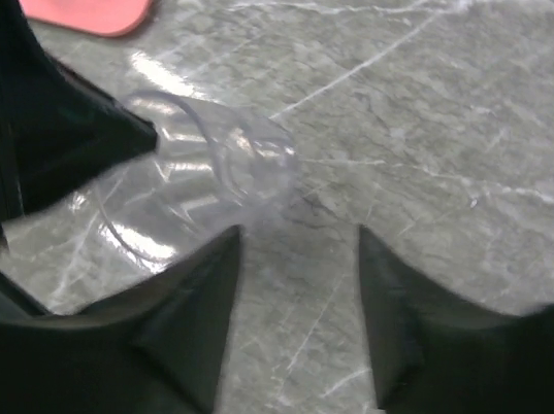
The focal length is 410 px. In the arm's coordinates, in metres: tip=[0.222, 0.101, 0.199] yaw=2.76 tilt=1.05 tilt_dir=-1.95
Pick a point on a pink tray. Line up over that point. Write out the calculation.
Pink tray: at (108, 7)
Going straight down, the gripper lands at: (311, 248)
Offset right in the picture ≈ -0.187 m
Offset up in the picture ≈ 0.218 m
Picture right, in the arm's axes = (cos(yaw), sin(yaw)) = (cos(2.76), sin(2.76)) = (-0.928, 0.372)
Picture up, in the arm's axes = (-sin(yaw), cos(yaw)) = (-0.372, -0.928)
Move = offset right · picture right + offset up · picture up = -0.187 · (-0.928, 0.372) + 0.218 · (-0.372, -0.928) = (0.092, -0.272) m
Goal = tip + move = (0.222, 0.101) + (0.092, -0.272) = (0.314, -0.171) m
Distance to move = √(0.092² + (-0.272)²) = 0.287 m
Lined up before moving (within 0.02 m)? 0.287 ≥ 0.02, so no
